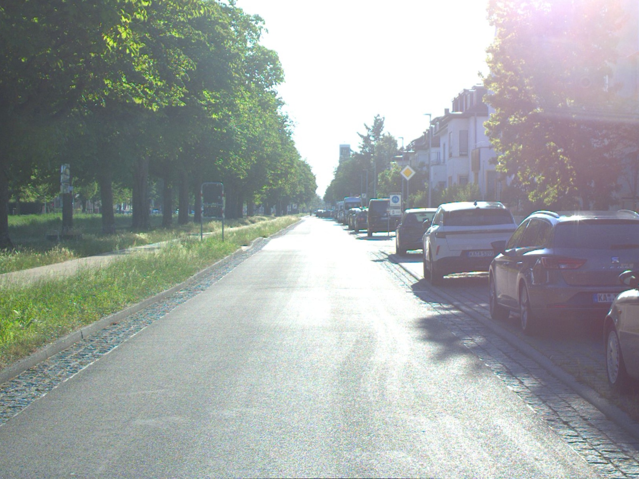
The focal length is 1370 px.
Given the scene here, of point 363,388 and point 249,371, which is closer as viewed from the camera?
point 363,388

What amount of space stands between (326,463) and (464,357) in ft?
19.1

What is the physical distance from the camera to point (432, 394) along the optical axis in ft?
35.6

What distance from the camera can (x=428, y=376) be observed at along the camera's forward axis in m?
12.1

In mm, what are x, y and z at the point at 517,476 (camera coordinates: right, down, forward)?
(1111, 1325, 7677)

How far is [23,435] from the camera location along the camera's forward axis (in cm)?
904

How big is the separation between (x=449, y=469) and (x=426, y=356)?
18.2 feet

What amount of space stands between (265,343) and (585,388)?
4.17 m

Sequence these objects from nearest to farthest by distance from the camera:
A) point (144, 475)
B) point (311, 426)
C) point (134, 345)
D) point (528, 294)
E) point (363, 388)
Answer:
1. point (144, 475)
2. point (311, 426)
3. point (363, 388)
4. point (134, 345)
5. point (528, 294)

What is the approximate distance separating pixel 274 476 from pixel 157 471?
674 millimetres

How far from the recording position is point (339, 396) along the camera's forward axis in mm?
10616

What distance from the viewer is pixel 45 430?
9.26 metres

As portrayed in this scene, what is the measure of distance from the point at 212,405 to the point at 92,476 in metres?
2.65

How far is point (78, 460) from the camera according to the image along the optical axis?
7933 millimetres

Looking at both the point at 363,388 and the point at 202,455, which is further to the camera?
the point at 363,388

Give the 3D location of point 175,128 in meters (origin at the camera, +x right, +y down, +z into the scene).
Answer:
(-5.94, -4.56, 56.58)

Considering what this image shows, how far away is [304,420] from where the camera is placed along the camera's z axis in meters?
9.56

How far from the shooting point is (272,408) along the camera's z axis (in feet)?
32.6

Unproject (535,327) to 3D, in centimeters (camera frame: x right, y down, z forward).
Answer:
(247, 100, 1561)

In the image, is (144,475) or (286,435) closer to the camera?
(144,475)

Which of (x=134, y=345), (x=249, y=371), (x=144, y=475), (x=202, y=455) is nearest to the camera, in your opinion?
(x=144, y=475)

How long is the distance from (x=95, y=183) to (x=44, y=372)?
39.4 metres

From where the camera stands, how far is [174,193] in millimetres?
76304
